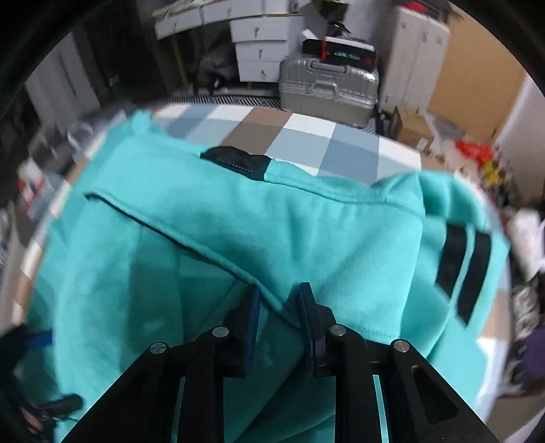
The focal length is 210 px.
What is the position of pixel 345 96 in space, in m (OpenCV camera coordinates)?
(0.301, -0.624, 0.752)

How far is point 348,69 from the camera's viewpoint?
63.6cm

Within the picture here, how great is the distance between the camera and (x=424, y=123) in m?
0.688

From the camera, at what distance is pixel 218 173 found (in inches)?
6.23

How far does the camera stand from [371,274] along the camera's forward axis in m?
0.110

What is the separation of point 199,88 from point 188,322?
1.687 metres

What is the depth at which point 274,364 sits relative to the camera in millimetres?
95

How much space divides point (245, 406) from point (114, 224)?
167 mm

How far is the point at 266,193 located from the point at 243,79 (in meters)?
1.326

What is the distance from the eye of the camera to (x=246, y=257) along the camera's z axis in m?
0.122

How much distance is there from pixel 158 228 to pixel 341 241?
0.126m

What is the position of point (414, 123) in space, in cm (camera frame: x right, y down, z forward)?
(59.6, -49.7, 67.9)

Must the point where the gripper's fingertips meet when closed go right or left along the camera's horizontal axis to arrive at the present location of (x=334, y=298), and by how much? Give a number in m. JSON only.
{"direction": "right", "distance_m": 0.029}

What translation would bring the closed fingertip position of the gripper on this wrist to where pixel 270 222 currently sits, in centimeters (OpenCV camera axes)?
(-0.6, -4.6, 0.5)

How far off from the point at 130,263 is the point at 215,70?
150.5 cm

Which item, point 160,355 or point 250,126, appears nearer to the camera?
point 160,355

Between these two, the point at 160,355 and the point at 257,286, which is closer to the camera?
the point at 160,355

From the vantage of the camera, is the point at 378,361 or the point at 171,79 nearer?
the point at 378,361

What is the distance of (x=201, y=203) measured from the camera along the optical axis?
0.140 m

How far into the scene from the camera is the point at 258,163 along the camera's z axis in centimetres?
16.4

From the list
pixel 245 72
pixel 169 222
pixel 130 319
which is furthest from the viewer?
pixel 245 72

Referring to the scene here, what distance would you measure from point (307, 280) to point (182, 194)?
10.9cm

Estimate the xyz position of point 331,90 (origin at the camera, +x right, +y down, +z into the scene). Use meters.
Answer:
(0.236, -0.650, 0.747)

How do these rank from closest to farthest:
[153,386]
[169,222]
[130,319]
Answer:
[153,386], [130,319], [169,222]

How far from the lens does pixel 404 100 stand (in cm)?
78.5

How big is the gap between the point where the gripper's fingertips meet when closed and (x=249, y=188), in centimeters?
7.8

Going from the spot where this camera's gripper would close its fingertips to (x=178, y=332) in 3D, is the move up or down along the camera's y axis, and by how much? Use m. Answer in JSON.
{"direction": "down", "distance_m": 0.023}
